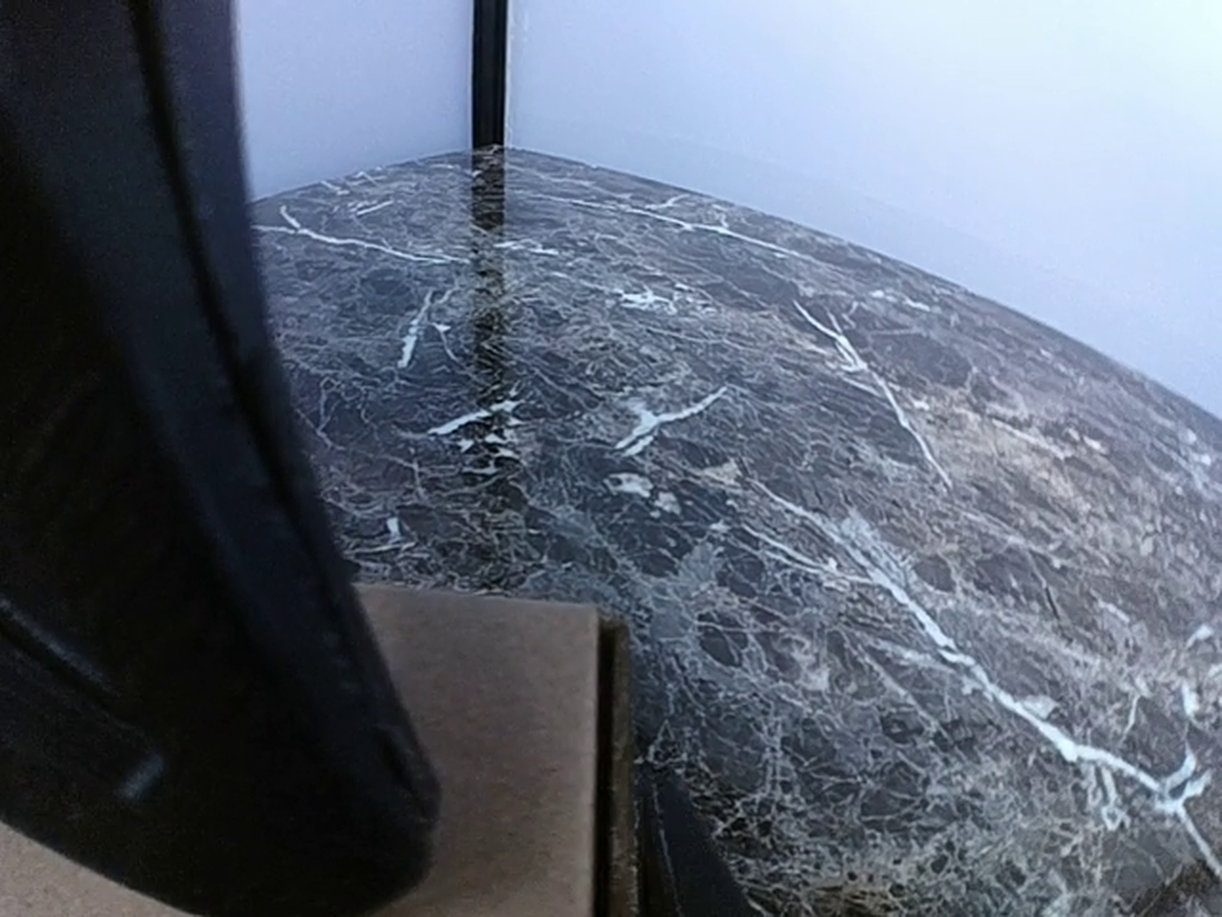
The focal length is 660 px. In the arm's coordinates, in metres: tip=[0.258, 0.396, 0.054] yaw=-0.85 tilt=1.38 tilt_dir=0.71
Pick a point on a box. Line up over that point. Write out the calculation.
Box: at (510, 686)
Where the gripper would land: (595, 793)
Gap right in the image: about -0.011 m
Gap up in the image: about -0.010 m (as if seen from straight overhead; perspective puts the point's pixel above the landing spot)
Image right, in the arm's axes = (cos(yaw), sin(yaw)) = (cos(-0.85), sin(-0.85)) = (0.660, -0.751)
Image up, in the arm's axes = (-sin(yaw), cos(yaw)) = (0.751, 0.660)
Move = gap right * image right + gap up * image up = -0.011 * (0.660, -0.751) + (-0.010) * (0.751, 0.660) = (-0.015, 0.002) m
New position = tip + move = (0.258, 0.396) + (-0.015, 0.002) = (0.243, 0.398) m
Length of the move = sqrt((-0.015)^2 + 0.002^2) = 0.015 m
Lined up to begin with (within 0.02 m)? 0.015 < 0.02, so yes
